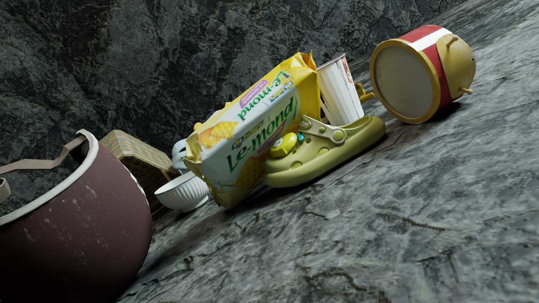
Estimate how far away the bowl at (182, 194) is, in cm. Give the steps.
Opposite edges: (163, 205), (205, 182)
Actual size parallel to the image plane: about 9.6 cm
Apparent size = sqrt((205 - 163)^2 + (205 - 182)^2) = 48 px
Focal length: about 390 px
Depth = focal length * actual size / apparent size = 390 * 9.6 / 48 = 78.0 cm
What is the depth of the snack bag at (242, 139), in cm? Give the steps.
Opposite edges: (191, 171), (316, 64)
Actual size parallel to the image plane: about 25.0 cm
Apparent size = sqrt((316 - 191)^2 + (171 - 64)^2) = 165 px
Depth = focal length * actual size / apparent size = 390 * 25.0 / 165 = 59.1 cm
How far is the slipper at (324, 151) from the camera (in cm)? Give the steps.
Opposite edges: (264, 183), (378, 117)
Actual size parallel to the image plane: about 18.6 cm
Apparent size = sqrt((378 - 264)^2 + (183 - 117)^2) = 132 px
Depth = focal length * actual size / apparent size = 390 * 18.6 / 132 = 55.0 cm
